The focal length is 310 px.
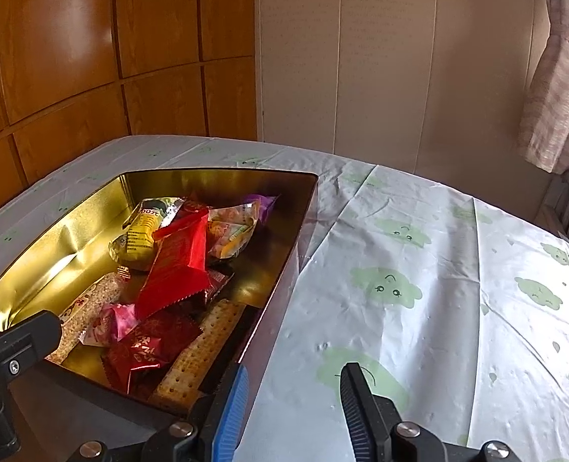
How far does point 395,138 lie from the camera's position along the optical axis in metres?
1.268

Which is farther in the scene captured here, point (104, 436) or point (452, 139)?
point (452, 139)

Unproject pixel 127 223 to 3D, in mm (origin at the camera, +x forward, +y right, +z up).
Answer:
(319, -177, 15)

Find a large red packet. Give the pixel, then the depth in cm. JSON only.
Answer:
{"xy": [177, 264], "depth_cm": 21.7}

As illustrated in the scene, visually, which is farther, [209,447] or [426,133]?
[426,133]

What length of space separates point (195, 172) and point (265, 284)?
184 millimetres

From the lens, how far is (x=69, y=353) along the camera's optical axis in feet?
0.649

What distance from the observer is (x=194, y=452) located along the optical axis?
0.063m

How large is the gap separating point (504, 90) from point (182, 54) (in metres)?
1.221

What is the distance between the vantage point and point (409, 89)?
1.122 metres

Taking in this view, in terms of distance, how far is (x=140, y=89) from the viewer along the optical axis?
877 mm

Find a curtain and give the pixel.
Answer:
(551, 63)

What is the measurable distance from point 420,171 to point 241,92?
0.892 metres

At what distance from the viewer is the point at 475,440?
0.135 metres

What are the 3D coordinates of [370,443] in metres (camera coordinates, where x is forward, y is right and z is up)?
(0.064, 0.023, -0.054)

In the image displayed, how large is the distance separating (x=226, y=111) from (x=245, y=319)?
1.289m

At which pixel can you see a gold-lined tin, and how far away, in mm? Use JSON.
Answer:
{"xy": [49, 249], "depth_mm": 277}

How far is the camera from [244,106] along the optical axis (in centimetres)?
141.9

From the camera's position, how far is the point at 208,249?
0.837ft
